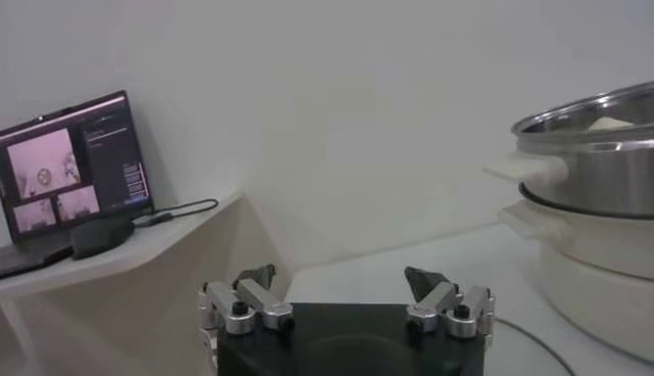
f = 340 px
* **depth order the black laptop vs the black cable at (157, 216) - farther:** The black laptop
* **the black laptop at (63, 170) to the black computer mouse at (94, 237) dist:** 15.2 in
